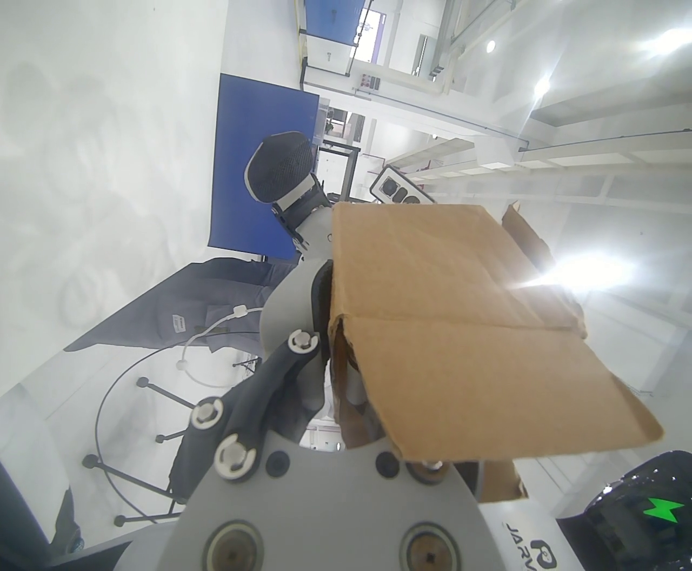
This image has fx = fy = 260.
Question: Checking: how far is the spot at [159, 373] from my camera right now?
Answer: Roughly 1.742 meters from the viewpoint.

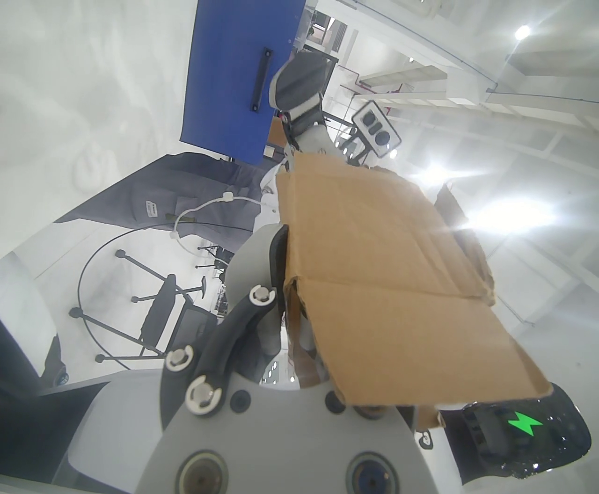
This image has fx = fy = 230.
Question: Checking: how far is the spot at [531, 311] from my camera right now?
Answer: Roughly 3.549 meters from the viewpoint.

